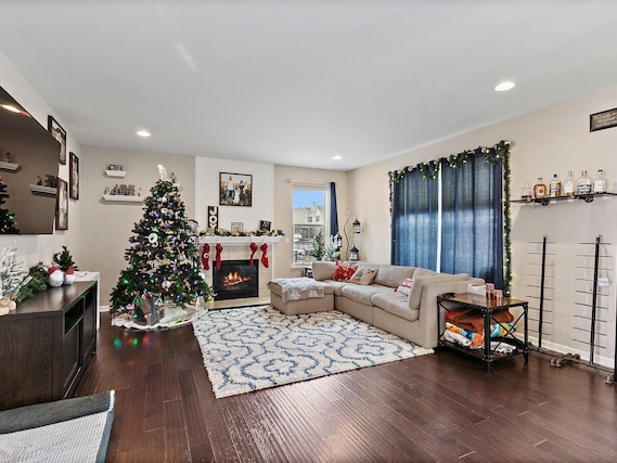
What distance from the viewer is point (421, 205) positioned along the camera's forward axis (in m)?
5.43

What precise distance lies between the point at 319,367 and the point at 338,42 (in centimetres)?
285

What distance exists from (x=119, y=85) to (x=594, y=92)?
475cm

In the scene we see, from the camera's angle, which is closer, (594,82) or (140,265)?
(594,82)

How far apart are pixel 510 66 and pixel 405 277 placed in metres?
3.15

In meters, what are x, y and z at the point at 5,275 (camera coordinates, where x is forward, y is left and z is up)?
(2.18, 2.05, -0.30)

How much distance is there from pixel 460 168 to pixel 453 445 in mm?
3760

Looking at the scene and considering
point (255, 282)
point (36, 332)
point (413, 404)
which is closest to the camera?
point (36, 332)

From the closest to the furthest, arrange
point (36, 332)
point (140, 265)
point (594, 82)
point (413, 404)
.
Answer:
point (36, 332)
point (413, 404)
point (594, 82)
point (140, 265)

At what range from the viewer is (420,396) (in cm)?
267

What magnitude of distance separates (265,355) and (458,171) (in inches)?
145

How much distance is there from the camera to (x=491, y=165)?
4318 mm

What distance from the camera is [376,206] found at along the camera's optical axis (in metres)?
6.56

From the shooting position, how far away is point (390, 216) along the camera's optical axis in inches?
242

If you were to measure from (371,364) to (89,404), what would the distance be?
2396 mm

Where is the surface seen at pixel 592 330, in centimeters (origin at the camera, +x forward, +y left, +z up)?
(325, -280, -97)

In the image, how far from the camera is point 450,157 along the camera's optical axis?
487 cm

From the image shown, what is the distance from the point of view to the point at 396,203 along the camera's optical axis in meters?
5.98

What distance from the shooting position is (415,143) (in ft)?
17.2

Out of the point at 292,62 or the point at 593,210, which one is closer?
the point at 292,62

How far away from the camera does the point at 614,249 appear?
3.23 metres

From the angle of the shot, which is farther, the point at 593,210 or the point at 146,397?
the point at 593,210

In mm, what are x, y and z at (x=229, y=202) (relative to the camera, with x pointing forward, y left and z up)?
(6306, 1536, 568)
